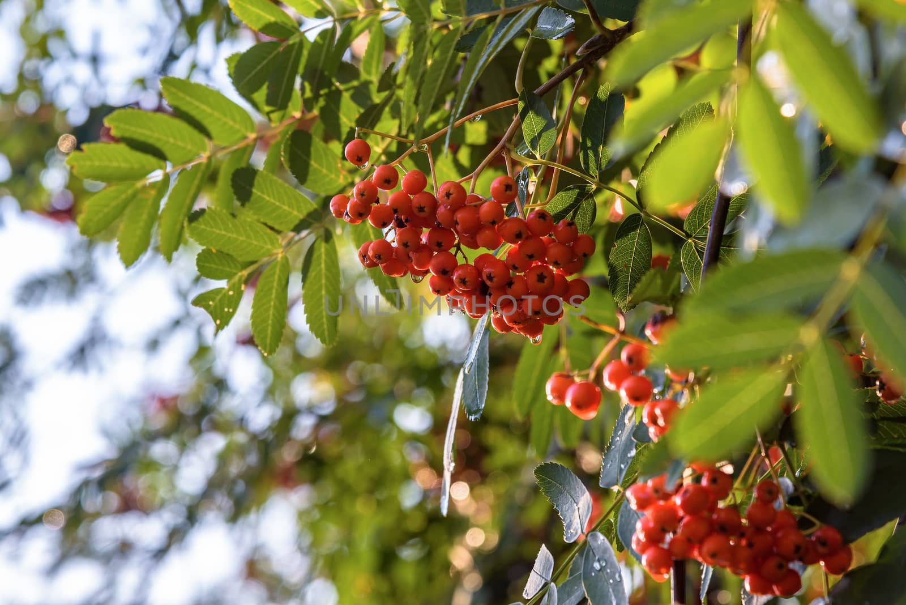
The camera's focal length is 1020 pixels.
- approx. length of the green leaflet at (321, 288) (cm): 5
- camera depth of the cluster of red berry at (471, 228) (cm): 35
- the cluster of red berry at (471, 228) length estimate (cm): 10
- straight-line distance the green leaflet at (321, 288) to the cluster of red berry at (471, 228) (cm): 11
